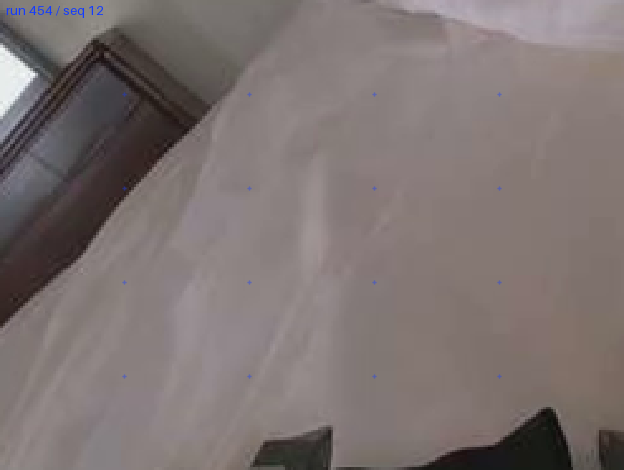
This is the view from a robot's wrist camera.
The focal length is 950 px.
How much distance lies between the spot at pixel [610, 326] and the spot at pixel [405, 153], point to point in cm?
Roughly 24.5 centimetres.
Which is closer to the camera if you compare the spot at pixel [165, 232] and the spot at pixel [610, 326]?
Looks like the spot at pixel [610, 326].
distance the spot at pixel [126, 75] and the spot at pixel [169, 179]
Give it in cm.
That's roughly 182.0 centimetres.
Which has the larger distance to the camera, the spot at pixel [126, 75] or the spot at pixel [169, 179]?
Farther: the spot at pixel [126, 75]
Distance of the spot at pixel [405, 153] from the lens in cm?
Approximately 46.3 centimetres.
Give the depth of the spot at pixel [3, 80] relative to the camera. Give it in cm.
The depth is 331.6 centimetres.
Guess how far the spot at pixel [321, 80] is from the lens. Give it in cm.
The spot at pixel [321, 80] sits about 74.4 centimetres away.
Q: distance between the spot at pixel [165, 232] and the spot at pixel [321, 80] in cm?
That's roughly 23.6 centimetres.
